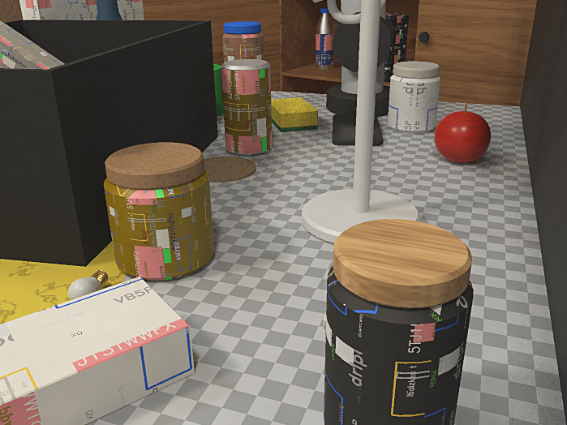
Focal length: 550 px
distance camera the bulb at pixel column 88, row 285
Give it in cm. approximately 42.0 centimetres
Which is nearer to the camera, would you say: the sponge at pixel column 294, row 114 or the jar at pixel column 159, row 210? the jar
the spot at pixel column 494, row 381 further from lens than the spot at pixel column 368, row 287 yep
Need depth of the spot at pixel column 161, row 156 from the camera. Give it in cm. approximately 45.2 centimetres
